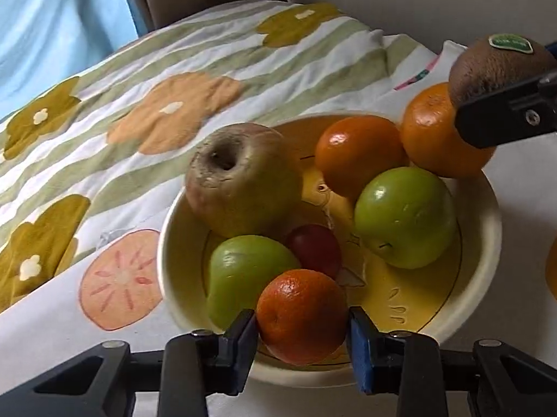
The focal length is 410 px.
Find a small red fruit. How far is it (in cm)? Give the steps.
Location: (316, 247)
Edges: (300, 225), (337, 278)
Size in the image = sqrt((337 - 300)^2 + (278 - 225)^2) = 65 px
Actual size ≈ 3.6 cm
Distance = focal length * actual size / size in the image = 410 * 3.6 / 65 = 22.7 cm
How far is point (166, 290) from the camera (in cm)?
21.3
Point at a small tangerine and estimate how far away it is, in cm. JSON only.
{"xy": [301, 316], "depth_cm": 13.7}
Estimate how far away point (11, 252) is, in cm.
60.5
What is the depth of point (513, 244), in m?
0.23
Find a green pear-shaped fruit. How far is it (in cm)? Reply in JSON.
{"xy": [240, 274], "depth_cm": 19.2}
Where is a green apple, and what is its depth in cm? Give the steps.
Location: (405, 217)
Edges: (367, 184), (446, 249)
Size in the image = sqrt((446 - 367)^2 + (249 - 184)^2) = 102 px
Actual size ≈ 5.4 cm
Distance = focal length * actual size / size in the image = 410 * 5.4 / 102 = 21.7 cm
